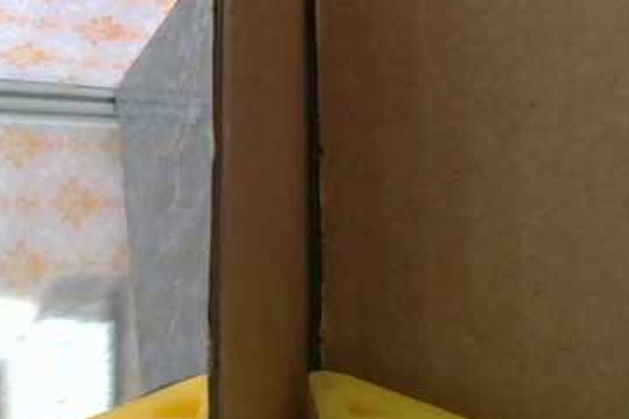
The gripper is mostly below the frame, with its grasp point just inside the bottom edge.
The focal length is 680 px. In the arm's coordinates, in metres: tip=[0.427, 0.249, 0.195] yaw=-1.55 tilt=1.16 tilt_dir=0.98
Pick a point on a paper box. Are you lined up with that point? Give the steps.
Paper box: pixel (546, 84)
Where the gripper would land if it went straight down: (382, 387)
Error right in the image ≈ 0.022 m
Error up in the image ≈ 0.044 m
Image right, in the arm's axes = (cos(yaw), sin(yaw)) = (cos(-1.55), sin(-1.55)) = (0.021, -1.000)
Image up, in the arm's axes = (-sin(yaw), cos(yaw)) = (1.000, 0.021)
Move = error right * image right + error up * image up = 0.022 * (0.021, -1.000) + 0.044 * (1.000, 0.021) = (0.044, -0.021) m
Goal = tip + move = (0.427, 0.249) + (0.044, -0.021) = (0.471, 0.228) m
Distance to move = sqrt(0.044^2 + (-0.021)^2) = 0.049 m
Lined up (within 0.02 m)? 0.049 >= 0.02, so no
